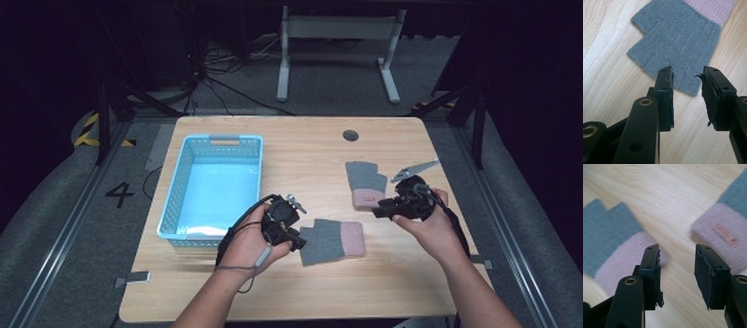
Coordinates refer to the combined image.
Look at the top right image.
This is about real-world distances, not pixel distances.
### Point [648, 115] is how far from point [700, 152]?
13.3 centimetres

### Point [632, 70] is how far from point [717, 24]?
12.5 centimetres

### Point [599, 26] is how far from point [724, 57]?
16.1 centimetres

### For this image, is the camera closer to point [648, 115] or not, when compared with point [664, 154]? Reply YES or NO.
YES

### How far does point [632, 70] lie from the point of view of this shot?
17.7 centimetres

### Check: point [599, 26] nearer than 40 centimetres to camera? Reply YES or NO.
YES

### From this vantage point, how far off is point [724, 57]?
19.4 centimetres

